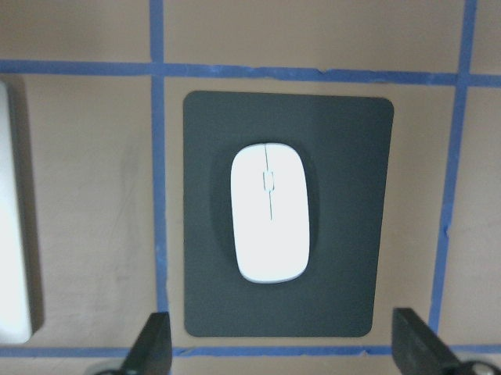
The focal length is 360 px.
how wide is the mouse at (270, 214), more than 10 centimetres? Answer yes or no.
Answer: No
